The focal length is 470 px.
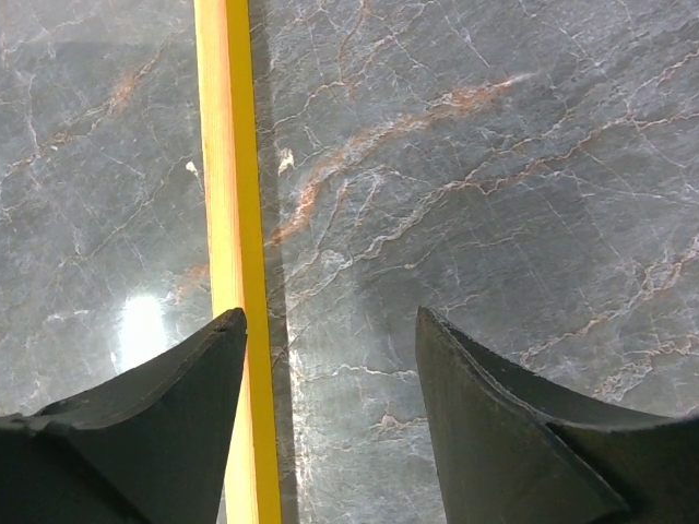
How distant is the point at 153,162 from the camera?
0.222 meters

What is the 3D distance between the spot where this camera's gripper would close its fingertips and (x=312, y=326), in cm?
5.3

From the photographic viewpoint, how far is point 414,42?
7.40 inches

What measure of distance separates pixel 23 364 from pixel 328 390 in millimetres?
174

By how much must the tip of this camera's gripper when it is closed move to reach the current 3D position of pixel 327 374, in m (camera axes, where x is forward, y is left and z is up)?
(0.050, 0.003, -0.030)

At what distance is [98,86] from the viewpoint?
232 millimetres

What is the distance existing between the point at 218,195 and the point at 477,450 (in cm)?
15.3

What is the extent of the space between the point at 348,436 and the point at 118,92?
19.6 cm

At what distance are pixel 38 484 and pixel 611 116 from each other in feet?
0.620

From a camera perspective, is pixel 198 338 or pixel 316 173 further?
pixel 316 173

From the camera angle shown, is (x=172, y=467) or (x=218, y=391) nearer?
(x=172, y=467)

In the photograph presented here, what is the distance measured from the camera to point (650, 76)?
0.542 feet

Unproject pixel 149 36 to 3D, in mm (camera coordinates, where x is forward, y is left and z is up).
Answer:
(223, 97, 109)

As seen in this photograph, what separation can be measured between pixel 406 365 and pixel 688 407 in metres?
0.097

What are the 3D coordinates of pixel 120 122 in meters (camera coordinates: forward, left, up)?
(0.228, 0.113, 0.069)

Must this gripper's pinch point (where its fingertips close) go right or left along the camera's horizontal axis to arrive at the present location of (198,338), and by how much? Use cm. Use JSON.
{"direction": "left", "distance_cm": 3.0}

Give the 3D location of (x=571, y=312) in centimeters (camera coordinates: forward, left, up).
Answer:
(17.3, -8.0, -1.8)

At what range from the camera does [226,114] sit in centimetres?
20.0

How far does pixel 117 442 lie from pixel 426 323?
0.090 m

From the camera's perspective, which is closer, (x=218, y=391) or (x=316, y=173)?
(x=218, y=391)

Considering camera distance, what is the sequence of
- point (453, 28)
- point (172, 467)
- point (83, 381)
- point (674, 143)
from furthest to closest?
point (83, 381) → point (453, 28) → point (674, 143) → point (172, 467)

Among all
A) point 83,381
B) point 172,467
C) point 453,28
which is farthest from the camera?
point 83,381

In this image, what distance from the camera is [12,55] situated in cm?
24.8

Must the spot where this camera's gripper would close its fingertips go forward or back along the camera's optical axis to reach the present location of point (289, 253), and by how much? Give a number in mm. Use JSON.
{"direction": "forward", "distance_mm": 54}

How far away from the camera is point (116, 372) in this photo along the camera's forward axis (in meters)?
0.230

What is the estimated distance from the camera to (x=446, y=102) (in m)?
0.185

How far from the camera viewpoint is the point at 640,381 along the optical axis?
0.167m
